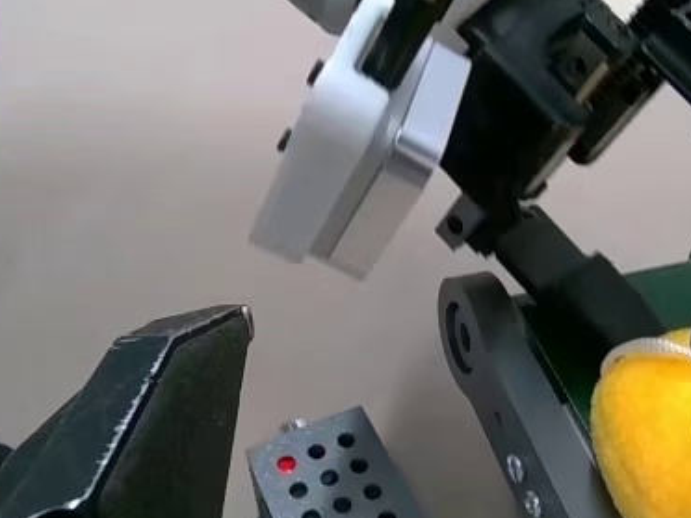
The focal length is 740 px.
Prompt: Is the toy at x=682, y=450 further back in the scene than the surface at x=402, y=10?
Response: yes

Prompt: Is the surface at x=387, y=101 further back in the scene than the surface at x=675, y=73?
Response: no

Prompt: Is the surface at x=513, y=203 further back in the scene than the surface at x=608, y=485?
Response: yes

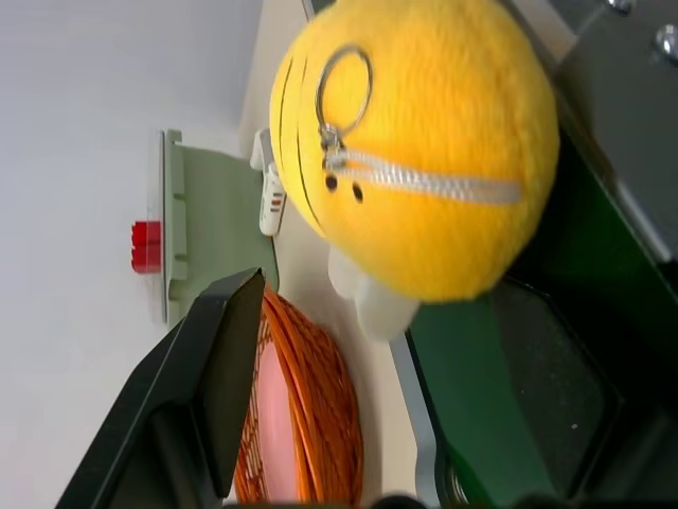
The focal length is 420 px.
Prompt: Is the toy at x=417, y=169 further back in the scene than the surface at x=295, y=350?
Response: no

